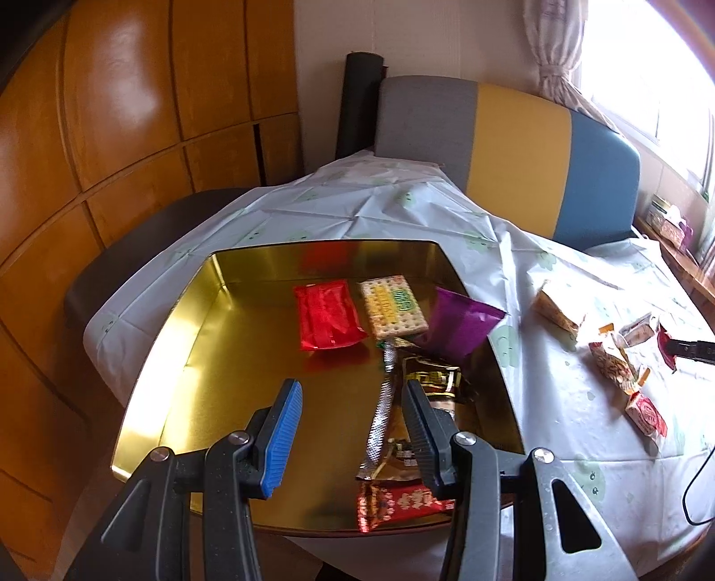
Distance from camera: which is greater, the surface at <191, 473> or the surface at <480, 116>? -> The surface at <480, 116>
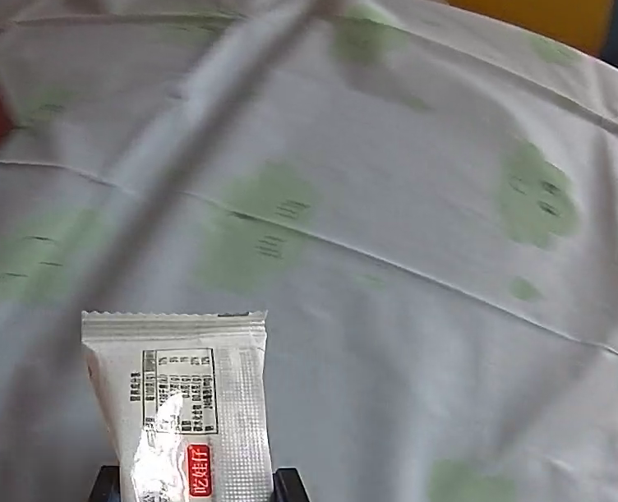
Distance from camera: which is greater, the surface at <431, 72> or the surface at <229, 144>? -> The surface at <431, 72>
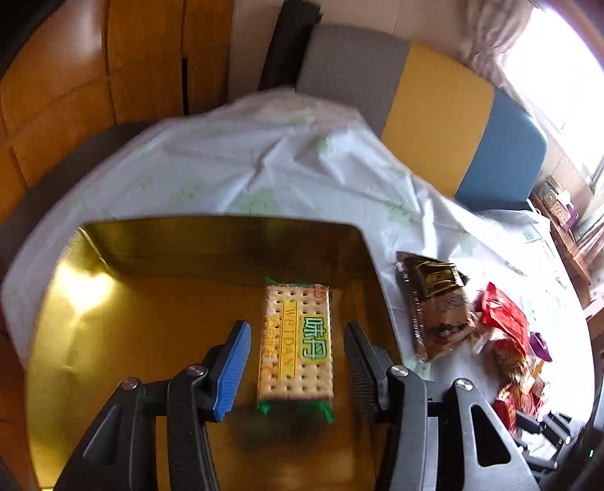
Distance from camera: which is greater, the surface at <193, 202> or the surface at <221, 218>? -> The surface at <193, 202>
